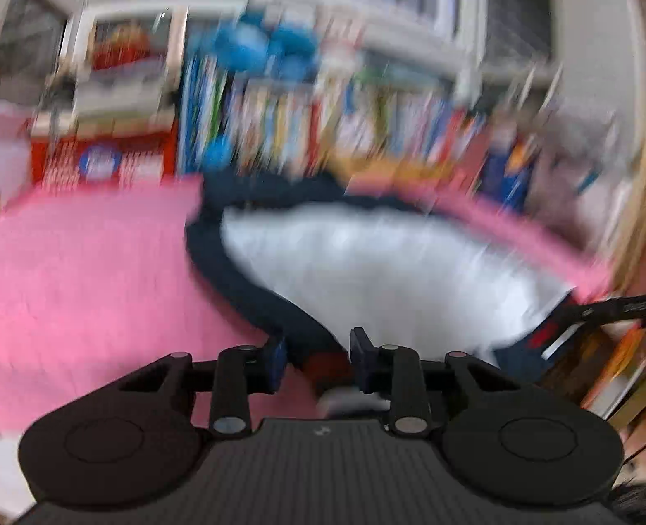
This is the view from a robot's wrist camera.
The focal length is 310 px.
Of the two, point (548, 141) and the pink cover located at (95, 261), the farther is point (548, 141).
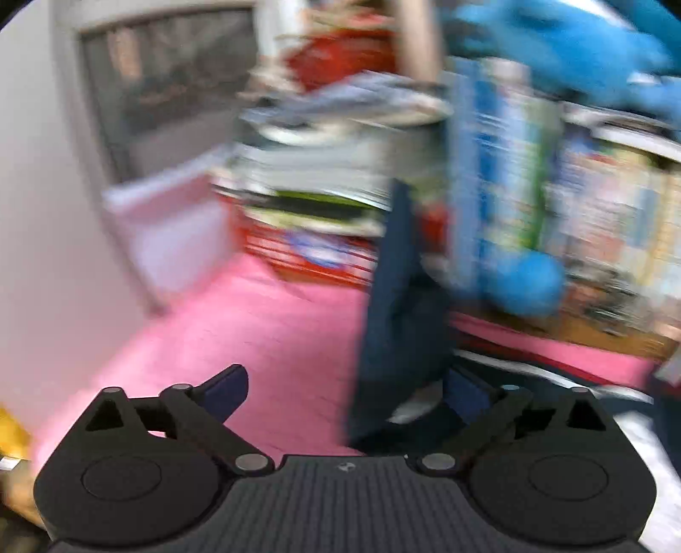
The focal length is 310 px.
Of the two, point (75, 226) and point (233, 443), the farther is point (75, 226).
